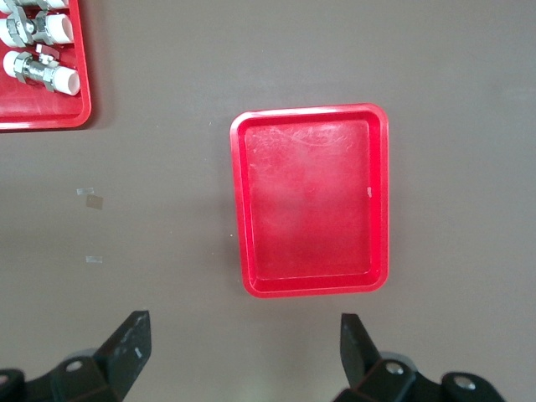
(1) From where this photo was taken, how far away is the tray @ (311, 167)? A rough figure will do.
Solution: Its depth is about 577 mm.
(2) From the wrist camera view, is the tray @ (311, 167) on the gripper's left side? Write 1 for yes and 0 for no.
Solution: 0
